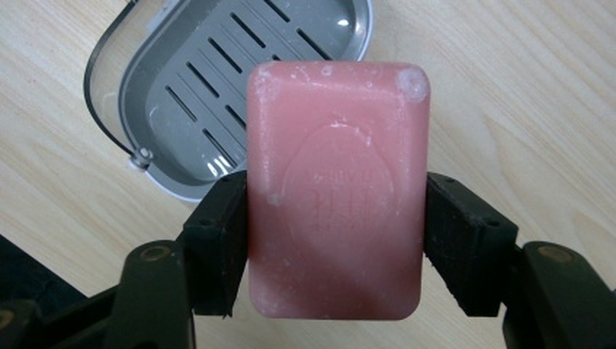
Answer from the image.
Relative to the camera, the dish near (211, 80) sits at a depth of 15.3 centimeters.
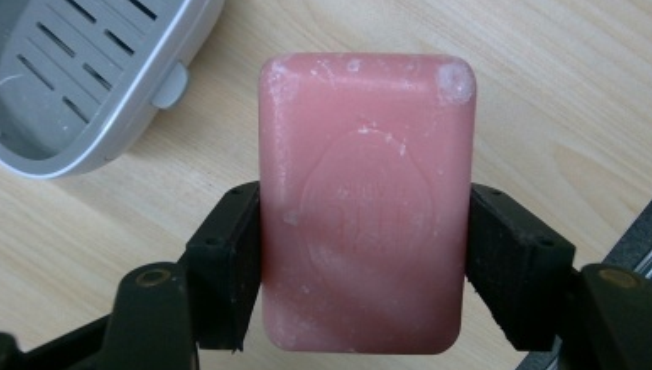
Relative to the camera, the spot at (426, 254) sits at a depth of 8.5 centimeters.
